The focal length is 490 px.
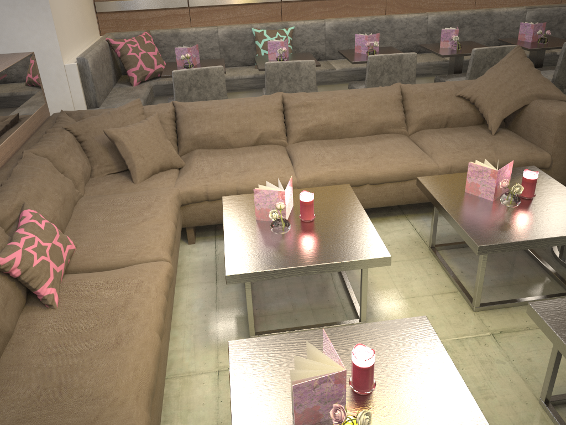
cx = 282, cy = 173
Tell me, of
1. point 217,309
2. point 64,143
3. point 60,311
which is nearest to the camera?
point 60,311

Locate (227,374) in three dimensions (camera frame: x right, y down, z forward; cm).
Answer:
(-22, 80, 195)

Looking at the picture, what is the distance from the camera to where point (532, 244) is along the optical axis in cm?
200

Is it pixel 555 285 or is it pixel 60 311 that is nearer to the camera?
pixel 60 311

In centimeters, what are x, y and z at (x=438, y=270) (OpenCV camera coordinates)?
(80, 50, 250)

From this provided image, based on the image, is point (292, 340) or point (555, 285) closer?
point (292, 340)

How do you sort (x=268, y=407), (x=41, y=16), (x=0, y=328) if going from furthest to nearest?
(x=41, y=16) > (x=0, y=328) > (x=268, y=407)

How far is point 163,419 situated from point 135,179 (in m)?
1.29

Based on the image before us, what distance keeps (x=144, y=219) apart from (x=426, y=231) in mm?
1591

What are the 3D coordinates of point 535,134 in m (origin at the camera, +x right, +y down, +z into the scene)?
(1.52, -0.24, 2.95)

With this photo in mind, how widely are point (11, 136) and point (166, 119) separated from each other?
849 millimetres

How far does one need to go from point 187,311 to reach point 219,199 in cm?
64

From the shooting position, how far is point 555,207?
87.4 inches

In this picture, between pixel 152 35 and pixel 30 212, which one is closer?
pixel 30 212

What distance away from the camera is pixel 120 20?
4712mm

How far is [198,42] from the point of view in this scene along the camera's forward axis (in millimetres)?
4719

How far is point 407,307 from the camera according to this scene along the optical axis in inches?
89.1

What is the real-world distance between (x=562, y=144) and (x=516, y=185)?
90 cm

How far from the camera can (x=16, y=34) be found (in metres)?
3.46

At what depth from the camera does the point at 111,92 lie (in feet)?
13.7

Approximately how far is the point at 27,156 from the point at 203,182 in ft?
2.87

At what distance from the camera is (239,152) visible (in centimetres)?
301

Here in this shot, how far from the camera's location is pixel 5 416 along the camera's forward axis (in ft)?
4.46
